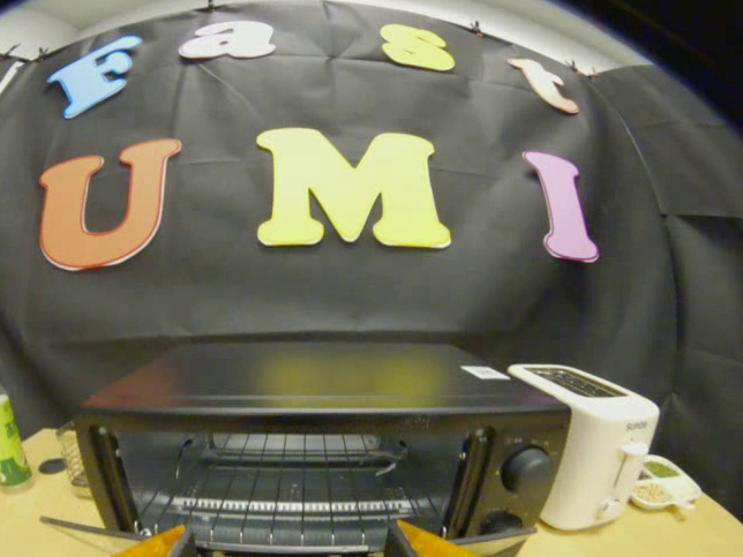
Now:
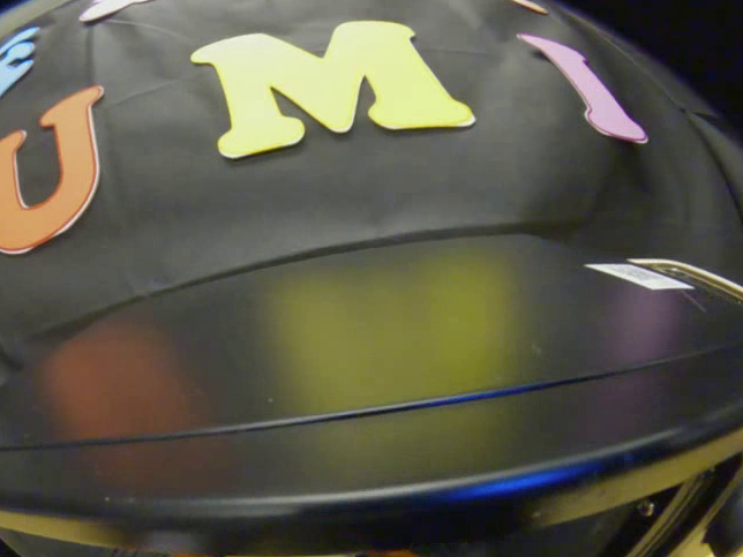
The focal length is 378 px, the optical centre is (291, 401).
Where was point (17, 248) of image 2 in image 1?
[67, 264]
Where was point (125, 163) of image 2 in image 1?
[182, 220]
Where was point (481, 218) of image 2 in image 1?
[432, 323]
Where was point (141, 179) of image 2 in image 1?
[191, 238]
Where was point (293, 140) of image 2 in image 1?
[313, 240]
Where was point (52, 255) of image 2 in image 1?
[97, 281]
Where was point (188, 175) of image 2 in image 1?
[228, 247]
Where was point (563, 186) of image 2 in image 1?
[504, 302]
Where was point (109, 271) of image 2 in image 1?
[144, 308]
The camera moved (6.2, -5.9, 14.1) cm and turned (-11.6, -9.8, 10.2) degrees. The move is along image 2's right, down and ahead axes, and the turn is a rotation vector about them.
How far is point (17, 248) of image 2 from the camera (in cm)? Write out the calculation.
Same point in image 1: (67, 264)
Lens distortion: too large to triangulate
Depth ≈ 43.8 cm
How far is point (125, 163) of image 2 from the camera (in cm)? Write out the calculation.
Same point in image 1: (182, 220)
Lens distortion: too large to triangulate
Depth ≈ 37.7 cm
